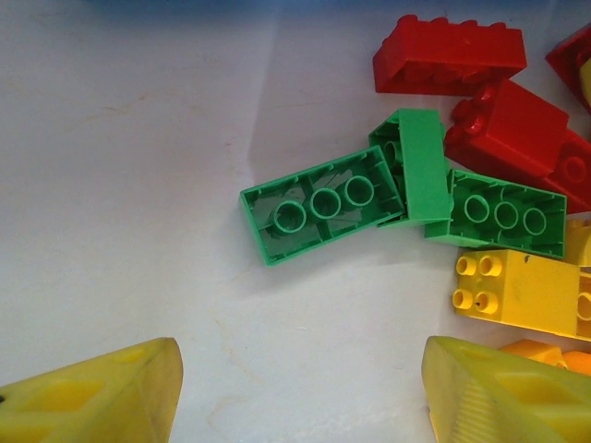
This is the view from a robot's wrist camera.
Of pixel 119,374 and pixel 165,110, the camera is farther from pixel 165,110.
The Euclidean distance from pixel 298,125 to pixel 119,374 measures 13.3cm.
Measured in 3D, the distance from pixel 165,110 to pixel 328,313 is 11.7cm.
